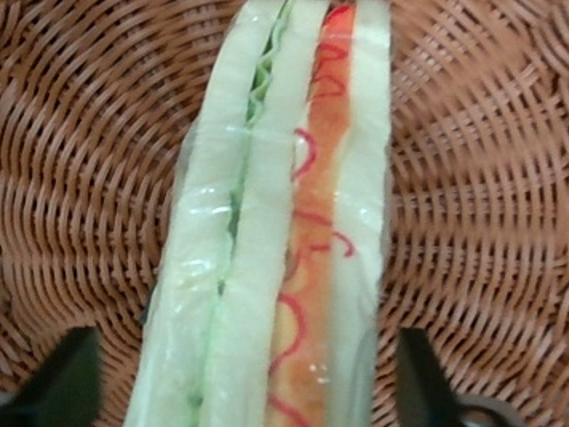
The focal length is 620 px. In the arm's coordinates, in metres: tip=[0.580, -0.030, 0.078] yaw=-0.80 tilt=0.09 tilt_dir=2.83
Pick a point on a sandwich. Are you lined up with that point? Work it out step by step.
Sandwich: at (280, 239)
Where the gripper would land: (252, 347)
Error right in the image: about 0.009 m
Error up in the image: about 0.037 m
Image right, in the arm's axes = (cos(yaw), sin(yaw)) = (cos(-0.80), sin(-0.80)) = (0.697, -0.717)
Image up, in the arm's axes = (-sin(yaw), cos(yaw)) = (0.717, 0.697)
Move = error right * image right + error up * image up = 0.009 * (0.697, -0.717) + 0.037 * (0.717, 0.697) = (0.033, 0.019) m
New position = tip + move = (0.580, -0.030) + (0.033, 0.019) = (0.613, -0.011) m
Distance to move = sqrt(0.033^2 + 0.019^2) = 0.038 m
Lined up (within 0.02 m)? 0.038 >= 0.02, so no
